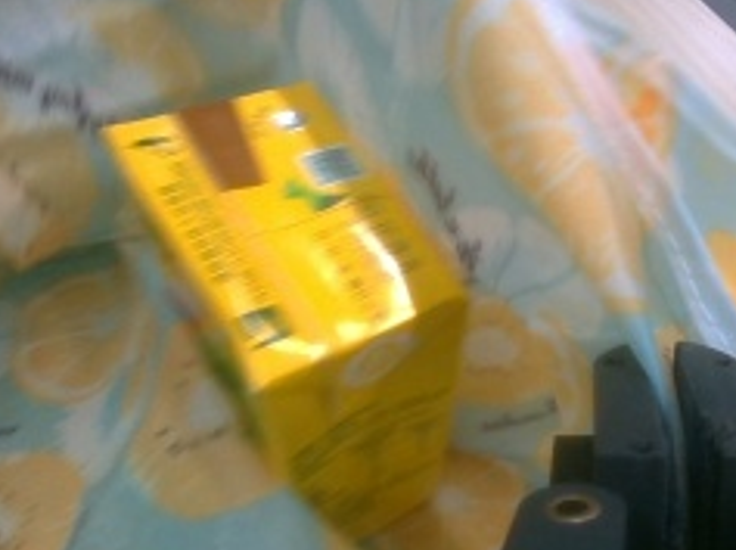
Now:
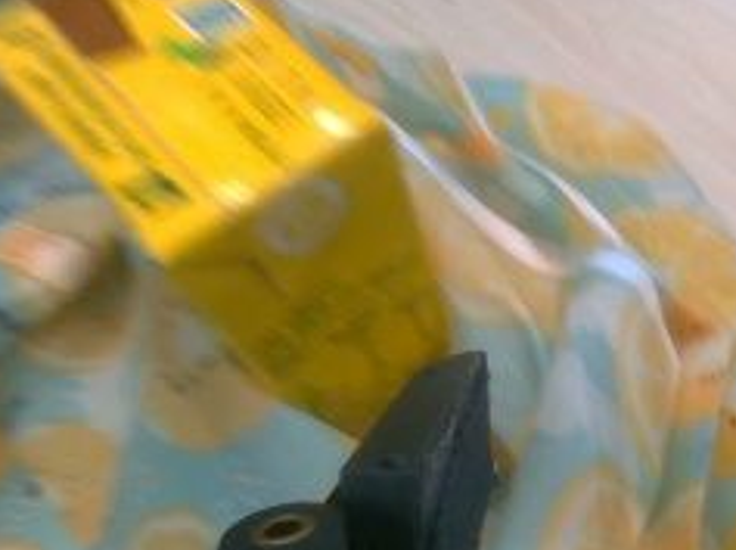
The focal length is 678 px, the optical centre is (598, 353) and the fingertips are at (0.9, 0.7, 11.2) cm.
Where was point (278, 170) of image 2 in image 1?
[373, 318]
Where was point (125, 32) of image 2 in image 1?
[251, 157]
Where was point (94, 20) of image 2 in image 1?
[226, 138]
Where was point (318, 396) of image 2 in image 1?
[318, 495]
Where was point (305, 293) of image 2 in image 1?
[348, 413]
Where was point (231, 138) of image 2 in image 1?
[335, 280]
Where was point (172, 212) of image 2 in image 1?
[270, 340]
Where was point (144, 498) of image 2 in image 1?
out of view
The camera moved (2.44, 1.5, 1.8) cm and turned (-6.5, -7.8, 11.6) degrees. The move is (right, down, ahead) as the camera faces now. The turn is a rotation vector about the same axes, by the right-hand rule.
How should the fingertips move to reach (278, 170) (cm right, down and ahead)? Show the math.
Match in image 1: (373, 318)
Lens distortion: small
Corrected for the turn = (373, 318) rotated by (6.5, 7.8, -11.6) degrees = (460, 279)
Shift in x = 460 − 278 = 182 px
Pixels from centre = 460 − 598 = -138 px
Depth = (focal length × move right − pixels from centre × move ahead) ÷ shift = (678 × 2.44 − (-138) × 1.8) ÷ 182 = (1654.32 − (-248.4)) ÷ 182 = 1902.72 ÷ 182 = 10.5 cm
Right of the camera = (x − centre x) × depth ÷ focal length = (278 − 598) × 10.5 ÷ 678 = -5.0 cm
Down from the camera = (y − centre y) × depth ÷ focal length = (170 − 353) × 10.5 ÷ 678 = -2.8 cm
Offset = (right, down, depth) − fingertips = (-5.0, -2.8, 10.5) − (0.9, 0.7, 11.2) = (-5.9, -3.5, -0.7) cm
Between the fingers? no
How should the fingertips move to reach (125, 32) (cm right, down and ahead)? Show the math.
Match in image 1: (251, 157)
Lens distortion: small
Corrected for the turn = (251, 157) rotated by (6.5, 7.8, -11.6) degrees = (313, 150)
Shift in x = 313 − 125 = 188 px
Pixels from centre = 313 − 598 = -285 px
Depth = (focal length × move right − pixels from centre × move ahead) ÷ shift = (678 × 2.44 − (-285) × 1.8) ÷ 188 = (1654.32 − (-513)) ÷ 188 = 2167.32 ÷ 188 = 11.5 cm
Right of the camera = (x − centre x) × depth ÷ focal length = (125 − 598) × 11.5 ÷ 678 = -8.0 cm
Down from the camera = (y − centre y) × depth ÷ focal length = (32 − 353) × 11.5 ÷ 678 = -5.4 cm
Offset = (right, down, depth) − fingertips = (-8.0, -5.4, 11.5) − (0.9, 0.7, 11.2) = (-8.9, -6.1, 0.3) cm
Between the fingers? no
